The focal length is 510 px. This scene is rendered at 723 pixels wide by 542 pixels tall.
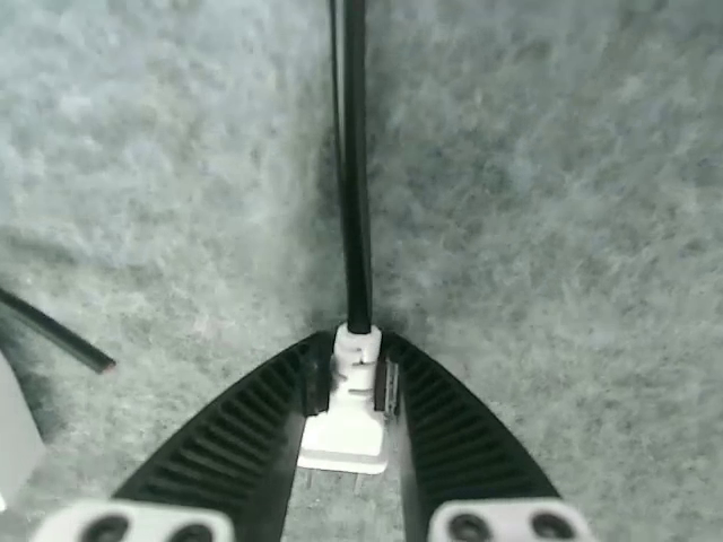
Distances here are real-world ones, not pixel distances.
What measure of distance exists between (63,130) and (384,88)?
62mm

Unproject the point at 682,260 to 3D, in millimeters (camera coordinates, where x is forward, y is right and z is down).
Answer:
(112, 71, -1)

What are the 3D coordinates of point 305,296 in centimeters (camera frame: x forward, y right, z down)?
(11.9, -1.2, 0.7)

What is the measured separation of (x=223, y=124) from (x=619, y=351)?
0.348ft

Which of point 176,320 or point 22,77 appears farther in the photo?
point 176,320

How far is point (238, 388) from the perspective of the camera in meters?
0.103

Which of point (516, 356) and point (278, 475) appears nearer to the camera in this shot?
point (278, 475)

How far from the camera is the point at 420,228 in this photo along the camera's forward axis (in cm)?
10.9

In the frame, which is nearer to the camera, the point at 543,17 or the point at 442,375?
the point at 543,17

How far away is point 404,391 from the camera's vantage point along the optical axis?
10.6 cm

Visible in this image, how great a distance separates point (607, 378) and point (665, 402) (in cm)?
2.0

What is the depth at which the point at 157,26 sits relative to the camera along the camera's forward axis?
8.9 cm

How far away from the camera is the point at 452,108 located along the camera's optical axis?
0.096 m

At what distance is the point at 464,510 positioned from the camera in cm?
7.5

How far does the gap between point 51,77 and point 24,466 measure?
10.7cm

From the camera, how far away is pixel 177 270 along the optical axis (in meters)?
0.116

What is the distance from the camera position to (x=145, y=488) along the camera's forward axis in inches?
3.18

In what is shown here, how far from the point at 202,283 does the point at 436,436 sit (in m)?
0.062

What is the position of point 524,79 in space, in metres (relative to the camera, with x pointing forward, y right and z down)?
(0.093, 0.031, -0.034)

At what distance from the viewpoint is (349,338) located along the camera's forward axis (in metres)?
0.113

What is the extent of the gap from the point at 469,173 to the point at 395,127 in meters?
0.018
